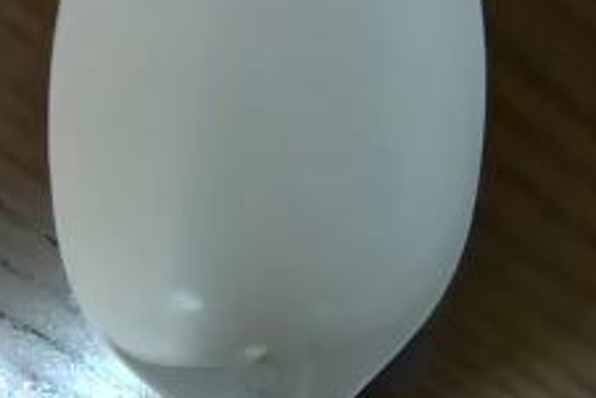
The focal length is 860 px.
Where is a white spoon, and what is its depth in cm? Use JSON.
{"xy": [272, 51], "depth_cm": 7.1}
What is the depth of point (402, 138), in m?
0.074
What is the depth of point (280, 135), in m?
0.074
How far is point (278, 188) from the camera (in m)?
0.076
